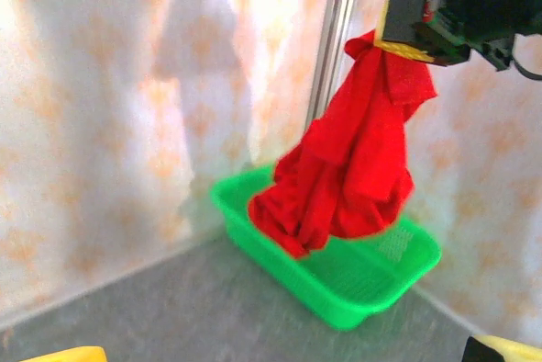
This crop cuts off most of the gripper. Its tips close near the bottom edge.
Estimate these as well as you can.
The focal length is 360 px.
<question>how far is the red t-shirt at x=343, y=175 away from the gripper tips
I need it in millimeters.</question>
<answer>336</answer>
